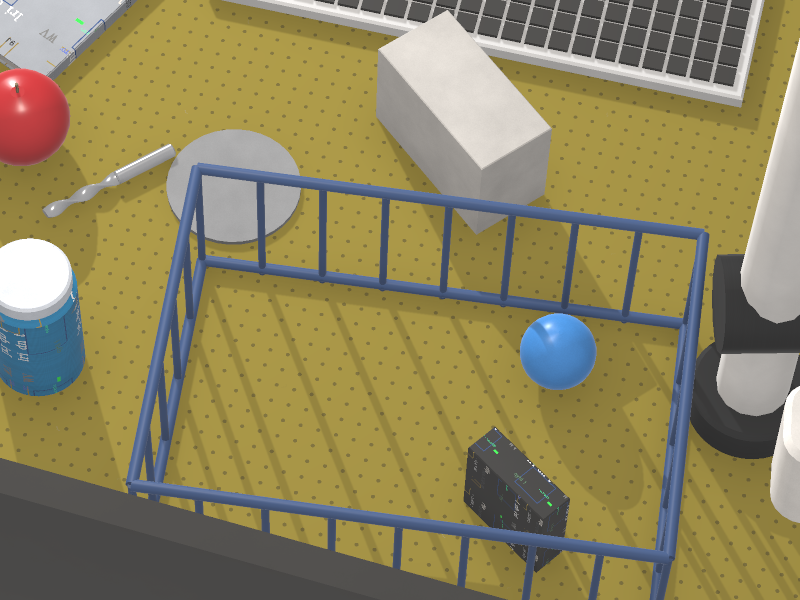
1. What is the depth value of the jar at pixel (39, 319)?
2.3 m
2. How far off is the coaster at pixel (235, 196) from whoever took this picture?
2.5 m
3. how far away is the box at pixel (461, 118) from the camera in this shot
2.4 m
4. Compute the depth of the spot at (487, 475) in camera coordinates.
2.3 m
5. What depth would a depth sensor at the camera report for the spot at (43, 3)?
2.5 m
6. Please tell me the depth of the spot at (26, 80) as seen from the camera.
2.4 m
